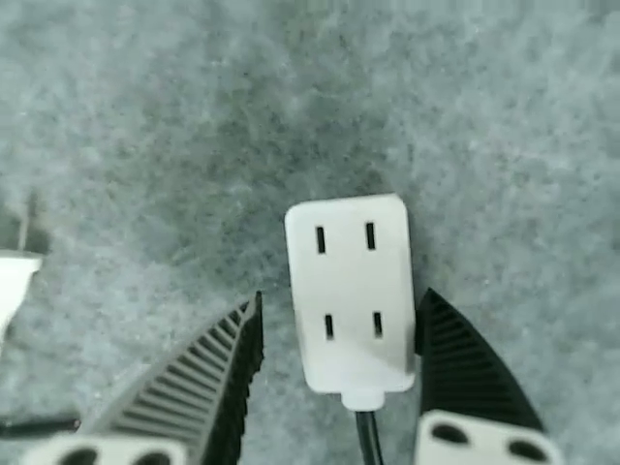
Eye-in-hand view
> distance camera the white outlet socket located at (351, 292)
Give it in centimeters. Return JSON.
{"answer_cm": 10.2}
> Camera-to-spot at (118, 152) range in centimeters? Return JSON.
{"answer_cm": 11.1}
> Depth order question: does the spot at (440, 39) come after the spot at (280, 364) going away from the camera? Return JSON.
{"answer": false}
> Does the spot at (312, 168) sit beyond the 6.6 cm mark from the camera? Return JSON.
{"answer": true}
> Estimate depth: the spot at (292, 15). Give it in centimeters. Return JSON.
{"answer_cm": 10.0}
> please estimate depth for the spot at (326, 63)
Give it in centimeters. Return JSON.
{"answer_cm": 10.2}
> How far does the spot at (352, 265) lie from the point of view of this shot in centimeters? Return JSON.
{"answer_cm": 10.1}
